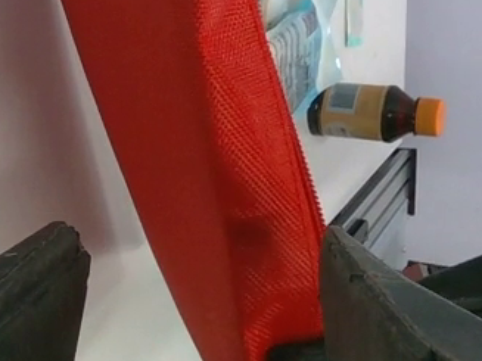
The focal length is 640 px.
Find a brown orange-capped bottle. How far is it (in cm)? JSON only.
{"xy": [364, 111], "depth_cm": 48.2}
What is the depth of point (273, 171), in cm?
15.7
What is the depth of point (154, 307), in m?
0.344
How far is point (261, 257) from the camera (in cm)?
16.1
